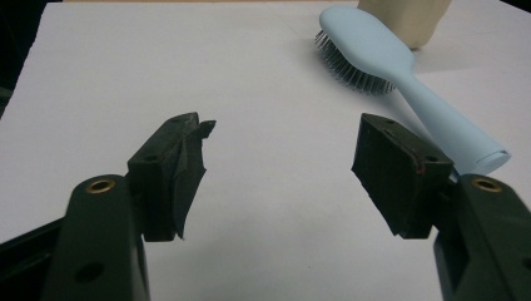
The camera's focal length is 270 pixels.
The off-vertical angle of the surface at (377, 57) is 73°.
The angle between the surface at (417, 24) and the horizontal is 86°.
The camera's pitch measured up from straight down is 45°.
